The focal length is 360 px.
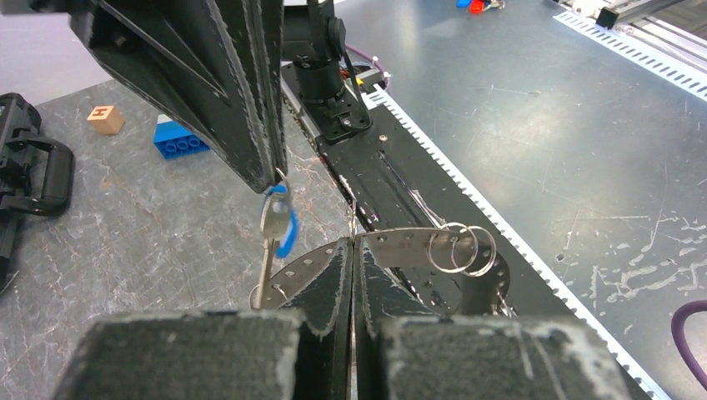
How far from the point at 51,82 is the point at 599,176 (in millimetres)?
850

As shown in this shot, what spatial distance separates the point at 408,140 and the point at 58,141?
0.489 m

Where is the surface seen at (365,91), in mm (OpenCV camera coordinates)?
(10, -164, 537)

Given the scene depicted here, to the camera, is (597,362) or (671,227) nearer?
(597,362)

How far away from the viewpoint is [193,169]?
0.476m

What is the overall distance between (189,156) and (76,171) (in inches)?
6.38

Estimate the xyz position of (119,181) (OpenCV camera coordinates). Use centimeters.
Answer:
(-31.9, -2.7, 47.6)

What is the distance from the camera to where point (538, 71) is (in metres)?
0.527

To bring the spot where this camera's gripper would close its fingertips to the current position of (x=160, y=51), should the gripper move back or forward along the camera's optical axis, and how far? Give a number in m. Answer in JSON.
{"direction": "back", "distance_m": 0.031}

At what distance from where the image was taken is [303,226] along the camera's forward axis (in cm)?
40.8

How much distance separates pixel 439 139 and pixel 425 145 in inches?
0.82

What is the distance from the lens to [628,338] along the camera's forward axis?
1.010ft

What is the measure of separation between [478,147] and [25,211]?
543 millimetres

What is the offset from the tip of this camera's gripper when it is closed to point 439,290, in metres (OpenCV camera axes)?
(0.080, 0.068, 0.201)

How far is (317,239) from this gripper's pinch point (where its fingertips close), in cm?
25.2

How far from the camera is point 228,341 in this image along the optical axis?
1.26 inches

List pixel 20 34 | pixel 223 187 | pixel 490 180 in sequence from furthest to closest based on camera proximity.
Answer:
pixel 20 34
pixel 223 187
pixel 490 180

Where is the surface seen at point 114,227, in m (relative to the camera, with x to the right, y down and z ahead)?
(-0.295, 0.032, 0.432)

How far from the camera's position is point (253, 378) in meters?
0.030

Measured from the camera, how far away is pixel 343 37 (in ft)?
1.449

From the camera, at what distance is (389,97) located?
0.524 m

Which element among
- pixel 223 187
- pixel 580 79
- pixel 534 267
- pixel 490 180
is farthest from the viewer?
pixel 580 79

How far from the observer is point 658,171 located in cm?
40.4

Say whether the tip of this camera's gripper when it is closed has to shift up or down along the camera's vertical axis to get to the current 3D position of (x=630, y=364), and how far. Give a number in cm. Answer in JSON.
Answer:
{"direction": "down", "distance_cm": 11.7}

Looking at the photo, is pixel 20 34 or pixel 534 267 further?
pixel 20 34

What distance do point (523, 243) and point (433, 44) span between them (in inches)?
14.83

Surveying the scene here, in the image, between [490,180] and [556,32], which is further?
[556,32]
